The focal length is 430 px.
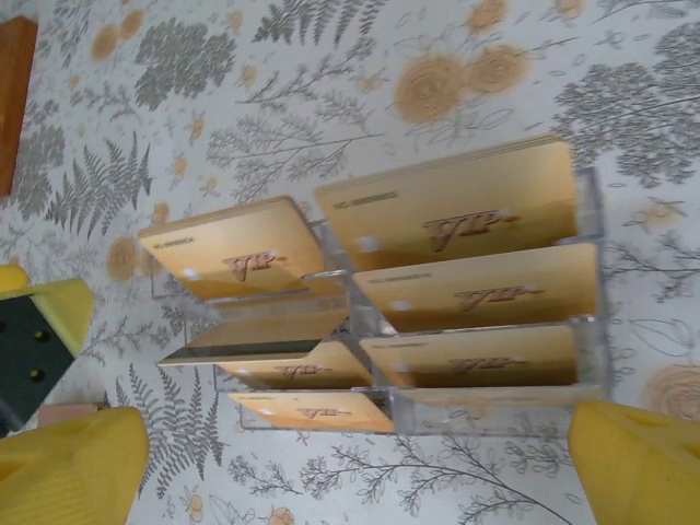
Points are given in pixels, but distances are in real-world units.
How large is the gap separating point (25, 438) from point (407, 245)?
0.420 ft

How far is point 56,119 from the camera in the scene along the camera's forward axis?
0.455m

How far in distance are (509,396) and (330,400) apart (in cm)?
8.9

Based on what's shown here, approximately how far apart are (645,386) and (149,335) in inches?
13.27

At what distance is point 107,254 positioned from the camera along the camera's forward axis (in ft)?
1.258

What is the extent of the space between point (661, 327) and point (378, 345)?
0.441ft

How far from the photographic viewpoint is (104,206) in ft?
1.300

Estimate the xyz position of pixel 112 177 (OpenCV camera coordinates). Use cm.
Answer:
(-22.6, -7.9, 39.7)

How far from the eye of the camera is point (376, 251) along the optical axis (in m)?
0.174

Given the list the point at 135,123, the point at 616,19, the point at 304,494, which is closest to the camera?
the point at 616,19

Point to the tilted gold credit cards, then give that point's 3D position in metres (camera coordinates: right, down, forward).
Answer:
(461, 219), at (0.039, -0.015, 0.153)

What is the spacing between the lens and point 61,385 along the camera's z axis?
0.386 m

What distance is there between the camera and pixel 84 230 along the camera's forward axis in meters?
0.404

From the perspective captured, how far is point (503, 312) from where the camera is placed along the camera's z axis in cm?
17.4

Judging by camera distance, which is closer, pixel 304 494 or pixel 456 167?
pixel 456 167

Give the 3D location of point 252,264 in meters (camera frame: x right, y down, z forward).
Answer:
(-0.046, 0.001, 0.195)

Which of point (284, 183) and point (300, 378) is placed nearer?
point (300, 378)

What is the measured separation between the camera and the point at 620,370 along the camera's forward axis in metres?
0.204
